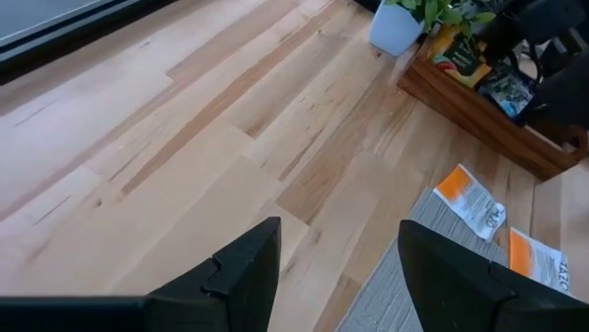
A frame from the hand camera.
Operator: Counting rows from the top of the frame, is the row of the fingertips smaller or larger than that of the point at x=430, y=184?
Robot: larger
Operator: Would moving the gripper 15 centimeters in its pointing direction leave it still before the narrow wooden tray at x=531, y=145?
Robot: yep
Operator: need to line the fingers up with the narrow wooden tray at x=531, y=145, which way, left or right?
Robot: right
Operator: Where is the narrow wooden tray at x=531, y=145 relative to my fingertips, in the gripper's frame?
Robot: right: 26.4 centimeters, down: 4.3 centimeters, forward: 30.2 centimeters
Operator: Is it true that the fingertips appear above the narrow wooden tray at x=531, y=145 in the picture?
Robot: nope
